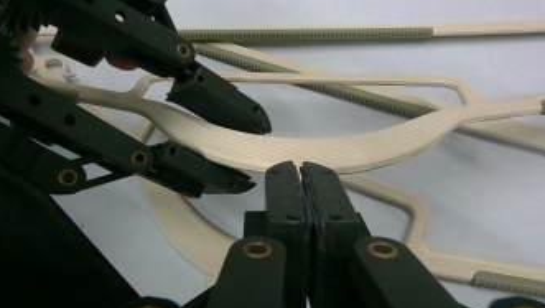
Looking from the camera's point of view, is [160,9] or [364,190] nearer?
[160,9]

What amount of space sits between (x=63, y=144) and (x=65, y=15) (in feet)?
0.14

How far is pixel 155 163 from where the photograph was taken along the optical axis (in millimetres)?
124

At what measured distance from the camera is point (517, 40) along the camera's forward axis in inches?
8.03

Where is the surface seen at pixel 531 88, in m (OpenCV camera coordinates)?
(0.134, -0.034, 0.189)

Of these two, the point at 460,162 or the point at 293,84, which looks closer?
the point at 460,162

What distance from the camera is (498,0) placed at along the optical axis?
0.22m

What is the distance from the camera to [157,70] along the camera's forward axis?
5.48 inches

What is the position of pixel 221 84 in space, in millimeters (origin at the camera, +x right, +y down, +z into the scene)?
(-19, -26, 136)

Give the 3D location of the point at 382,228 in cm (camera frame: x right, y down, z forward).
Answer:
(5.0, 3.4, 16.2)

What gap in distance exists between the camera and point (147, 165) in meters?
0.12

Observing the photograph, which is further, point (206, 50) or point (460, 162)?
point (206, 50)

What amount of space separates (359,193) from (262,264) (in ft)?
0.39

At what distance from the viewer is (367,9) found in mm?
224

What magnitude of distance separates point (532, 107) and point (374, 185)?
0.07m

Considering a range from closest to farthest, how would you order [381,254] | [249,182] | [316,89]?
1. [381,254]
2. [249,182]
3. [316,89]

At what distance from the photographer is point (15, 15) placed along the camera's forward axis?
3.95 inches

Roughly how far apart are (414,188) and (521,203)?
0.153ft

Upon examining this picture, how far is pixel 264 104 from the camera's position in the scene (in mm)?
200

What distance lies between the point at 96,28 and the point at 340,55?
0.13 meters

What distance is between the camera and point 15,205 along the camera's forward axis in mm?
273

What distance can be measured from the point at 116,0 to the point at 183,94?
37mm

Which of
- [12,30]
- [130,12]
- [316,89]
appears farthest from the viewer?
[316,89]
